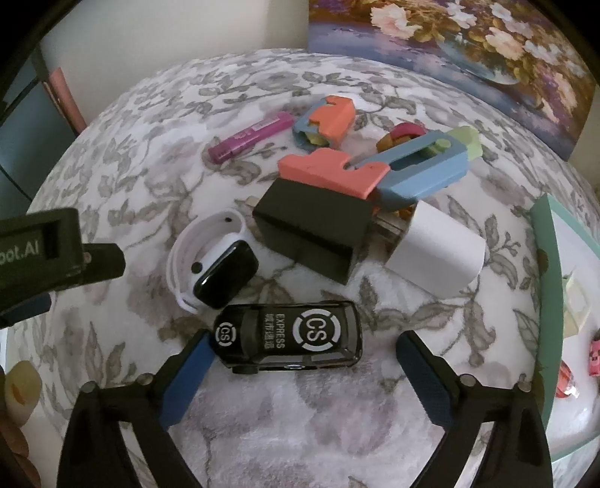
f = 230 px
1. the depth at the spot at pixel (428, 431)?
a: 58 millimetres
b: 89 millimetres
b
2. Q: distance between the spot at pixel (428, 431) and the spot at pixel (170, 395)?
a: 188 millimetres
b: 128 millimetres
b
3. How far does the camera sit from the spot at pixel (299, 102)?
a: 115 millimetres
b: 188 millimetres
b
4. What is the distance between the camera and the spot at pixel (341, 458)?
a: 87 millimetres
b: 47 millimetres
a
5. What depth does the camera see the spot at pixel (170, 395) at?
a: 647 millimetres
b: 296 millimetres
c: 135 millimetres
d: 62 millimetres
d
